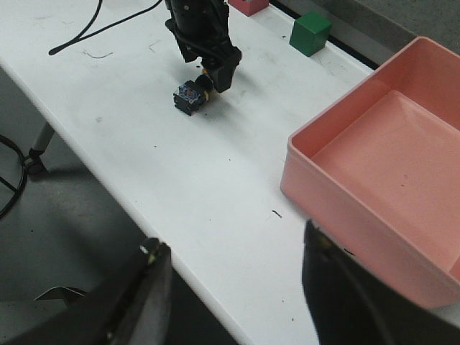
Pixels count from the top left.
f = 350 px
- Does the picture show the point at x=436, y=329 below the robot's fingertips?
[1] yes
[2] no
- [1]
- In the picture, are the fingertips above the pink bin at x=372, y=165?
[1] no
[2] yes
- [1]
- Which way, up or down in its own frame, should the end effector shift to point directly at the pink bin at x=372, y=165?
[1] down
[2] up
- [1]
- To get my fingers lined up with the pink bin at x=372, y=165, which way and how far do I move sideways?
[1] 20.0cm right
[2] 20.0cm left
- [1]
